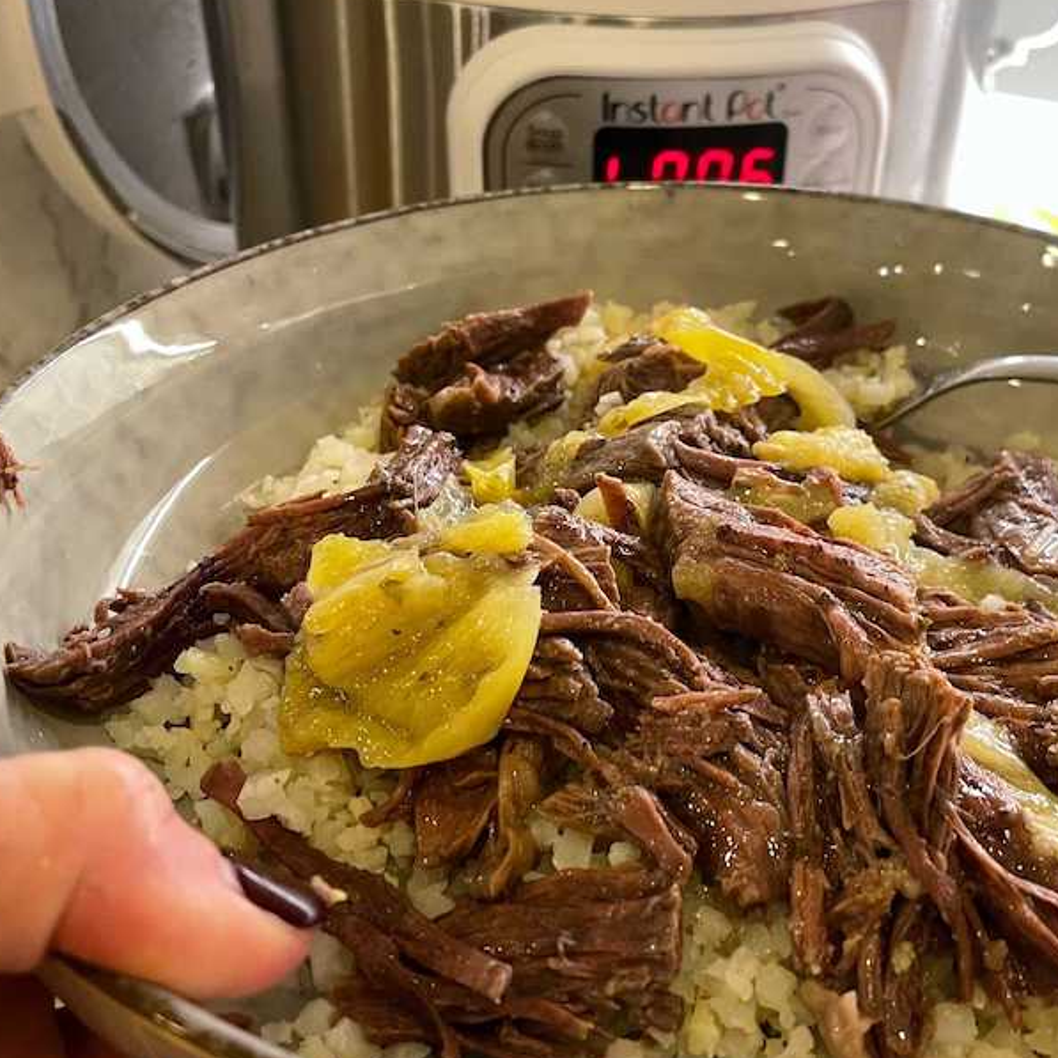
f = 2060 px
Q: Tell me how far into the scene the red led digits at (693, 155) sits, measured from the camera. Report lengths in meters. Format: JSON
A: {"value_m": 0.685}
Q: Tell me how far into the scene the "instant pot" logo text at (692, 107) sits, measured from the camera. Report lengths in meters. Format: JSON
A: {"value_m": 0.670}
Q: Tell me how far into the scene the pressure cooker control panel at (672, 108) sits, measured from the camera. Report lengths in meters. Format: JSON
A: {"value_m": 0.669}
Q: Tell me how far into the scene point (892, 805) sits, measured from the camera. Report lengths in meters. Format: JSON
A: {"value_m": 0.504}
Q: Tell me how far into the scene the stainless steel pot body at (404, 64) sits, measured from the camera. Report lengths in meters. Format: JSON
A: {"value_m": 0.666}
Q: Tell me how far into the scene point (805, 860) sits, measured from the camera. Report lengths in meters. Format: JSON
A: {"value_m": 0.507}
